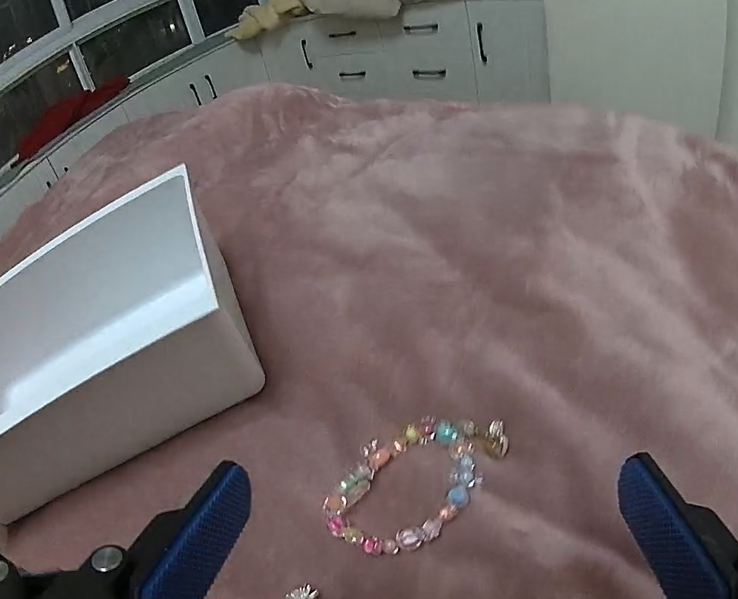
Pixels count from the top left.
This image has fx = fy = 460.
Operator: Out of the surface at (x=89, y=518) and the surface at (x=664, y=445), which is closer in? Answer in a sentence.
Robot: Checking the surface at (x=89, y=518) against the surface at (x=664, y=445), the one with less depth is the surface at (x=664, y=445).
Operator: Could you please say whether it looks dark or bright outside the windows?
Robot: dark outside
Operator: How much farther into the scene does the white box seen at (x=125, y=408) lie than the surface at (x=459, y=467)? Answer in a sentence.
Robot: Relative to the camera, the white box seen at (x=125, y=408) is deeper than the surface at (x=459, y=467) by 3 cm.
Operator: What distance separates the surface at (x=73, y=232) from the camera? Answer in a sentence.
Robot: Seen from the camera, the surface at (x=73, y=232) lies at a depth of 32 cm.
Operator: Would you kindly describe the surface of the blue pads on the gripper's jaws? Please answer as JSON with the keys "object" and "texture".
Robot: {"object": "blue gripper pads", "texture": "fine textured grid"}
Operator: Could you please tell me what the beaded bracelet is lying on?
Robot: a pink blanket
